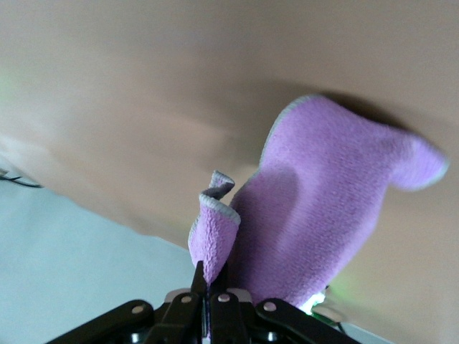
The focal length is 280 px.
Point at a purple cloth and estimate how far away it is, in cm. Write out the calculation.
Pixel: (306, 211)
Endpoints: (262, 152), (356, 252)
Apparent size = √((356 - 262)² + (252 - 152)²) = 137 px
Physical size ≈ 8.2 cm
Distance = focal length × physical size / apparent size = 280 × 8.2 / 137 = 16.8 cm
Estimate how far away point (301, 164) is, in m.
0.165
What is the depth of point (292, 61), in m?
0.167
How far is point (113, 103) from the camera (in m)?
0.292
